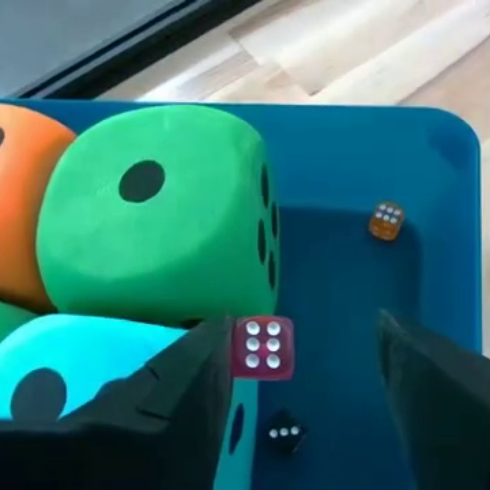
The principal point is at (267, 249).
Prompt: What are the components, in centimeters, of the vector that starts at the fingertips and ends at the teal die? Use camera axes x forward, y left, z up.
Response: (1.7, 7.2, -1.7)

